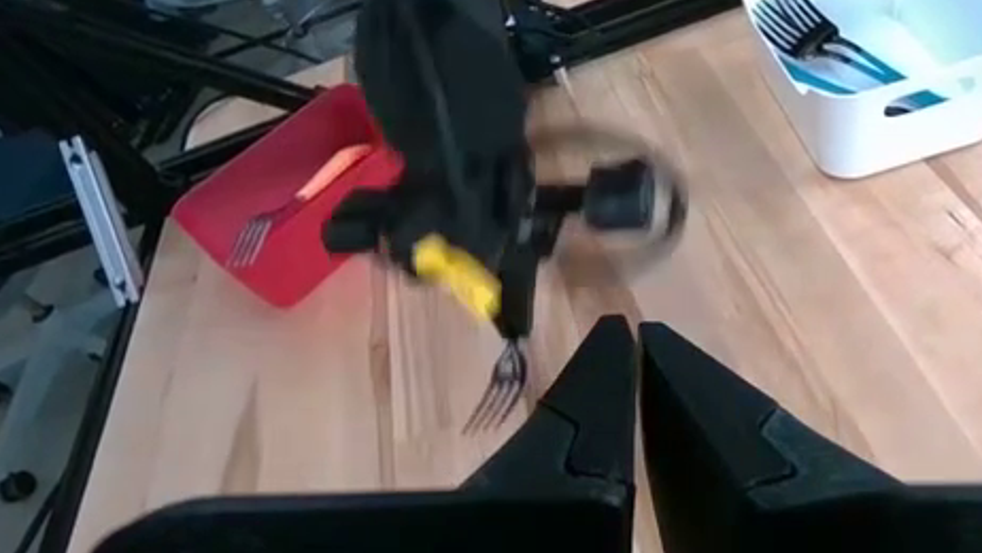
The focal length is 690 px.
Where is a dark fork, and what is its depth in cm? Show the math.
Position in the image: (496, 405)
Edge pixels: (483, 428), (522, 350)
Size in the image = sqrt((522 - 483)**2 + (428 - 350)**2) = 87 px
Physical size ~ 5.5 cm
Distance from the camera = focal length * physical size / size in the image = 690 * 5.5 / 87 = 43.6 cm
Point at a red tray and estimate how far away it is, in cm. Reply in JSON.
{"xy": [256, 183], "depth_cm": 58.8}
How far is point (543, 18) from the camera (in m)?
0.683
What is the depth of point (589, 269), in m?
0.494
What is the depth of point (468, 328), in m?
0.485
